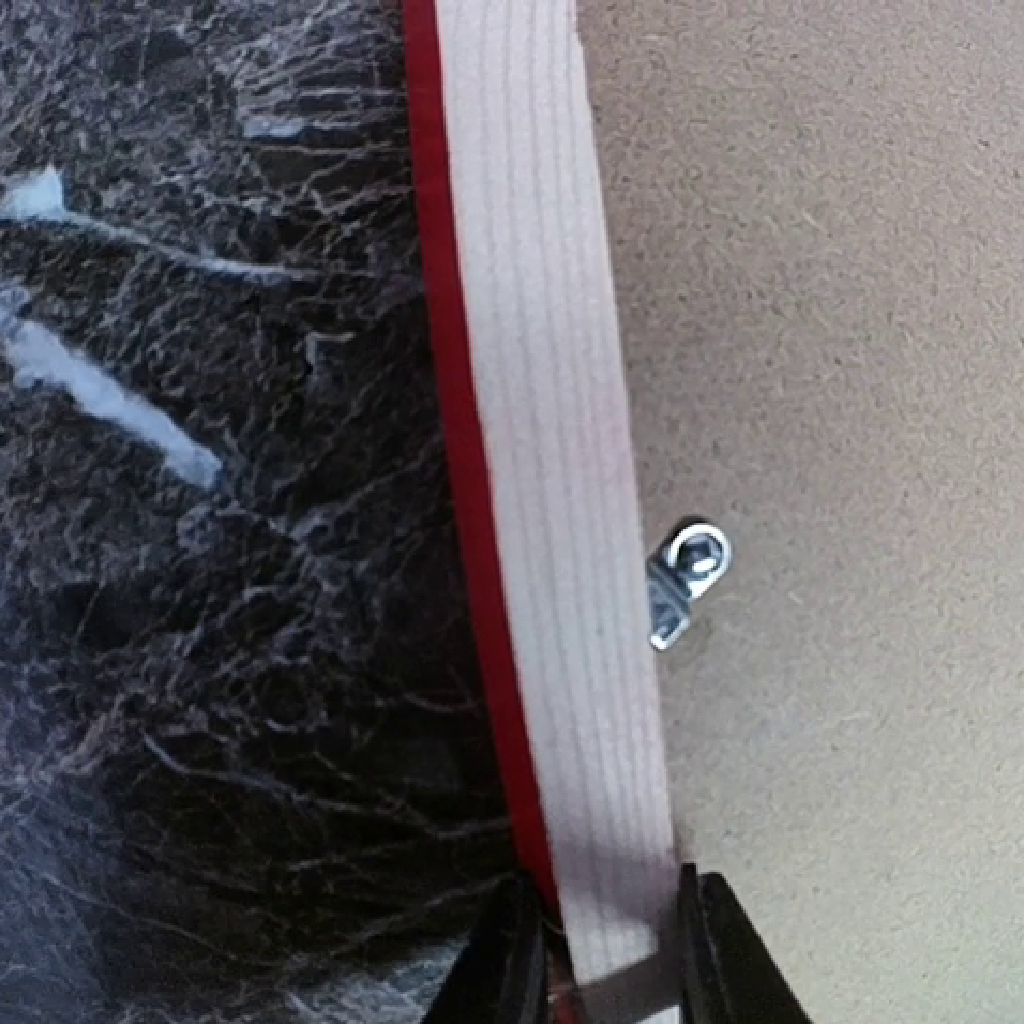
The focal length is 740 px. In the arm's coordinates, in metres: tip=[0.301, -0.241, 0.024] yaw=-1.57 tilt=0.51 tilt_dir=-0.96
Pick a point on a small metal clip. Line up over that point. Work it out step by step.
Small metal clip: pixel (693, 558)
Where the gripper would land: (613, 906)
Gap right in the image: about 0.012 m
Gap up in the image: about 0.048 m
Image right, in the arm's axes = (cos(yaw), sin(yaw)) = (cos(-1.57), sin(-1.57)) = (0.001, -1.000)
Image up, in the arm's axes = (-sin(yaw), cos(yaw)) = (1.000, 0.001)
Move = gap right * image right + gap up * image up = 0.012 * (0.001, -1.000) + 0.048 * (1.000, 0.001) = (0.048, -0.012) m
Target = tip + move = (0.301, -0.241) + (0.048, -0.012) = (0.349, -0.253) m
Length of the move = sqrt(0.048^2 + (-0.012)^2) = 0.049 m
Lined up to begin with (within 0.02 m)? 0.049 >= 0.02, so no
